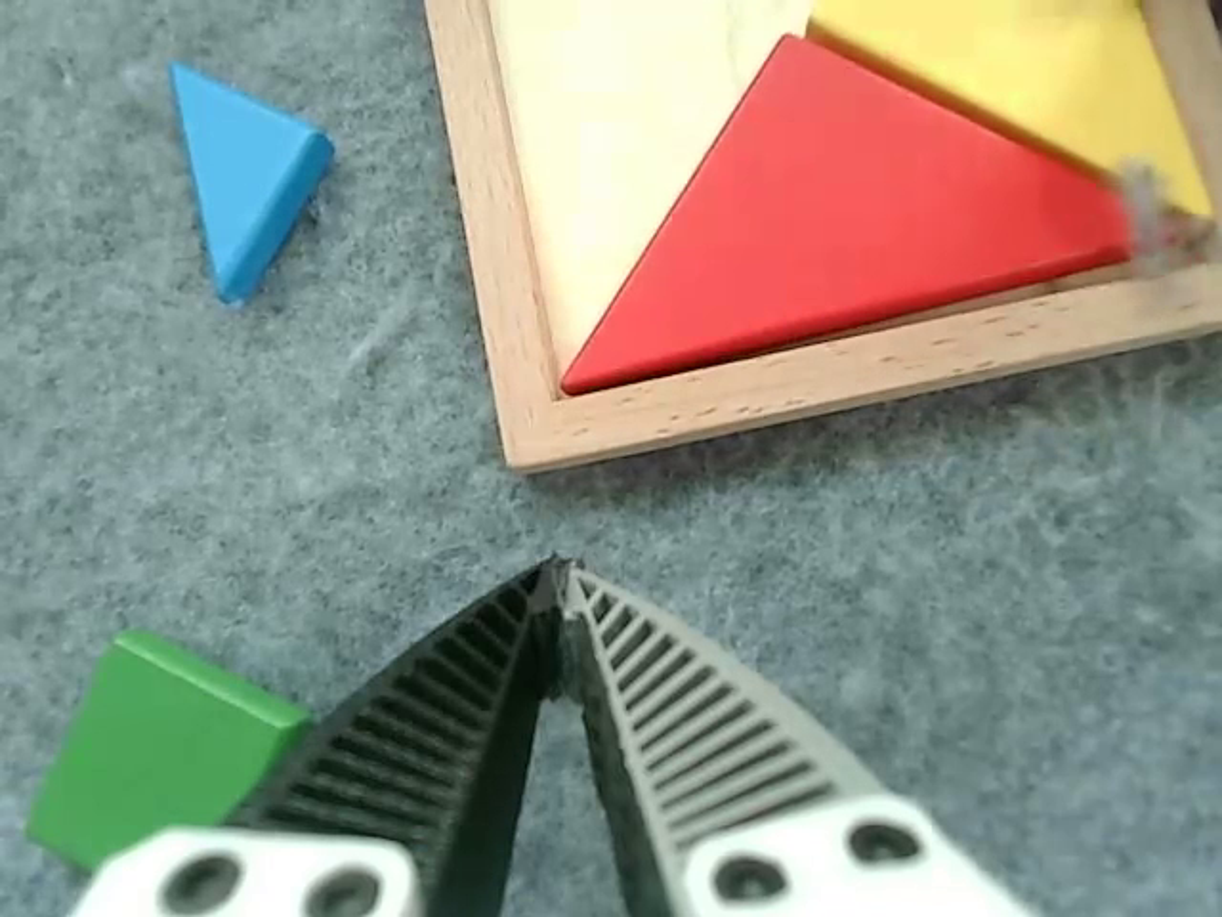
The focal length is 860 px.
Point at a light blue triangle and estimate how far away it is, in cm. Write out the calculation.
Position in the image: (243, 174)
Opposite edges: (195, 184), (330, 157)
Span in pixels = √((330 - 195)² + (184 - 157)²) = 138 px
Actual span ≈ 2.3 cm
Depth = focal length × actual span / span in pixels = 860 × 2.3 / 138 = 14.3 cm
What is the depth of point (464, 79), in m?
0.148
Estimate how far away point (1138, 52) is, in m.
0.129
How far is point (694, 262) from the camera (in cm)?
13.5
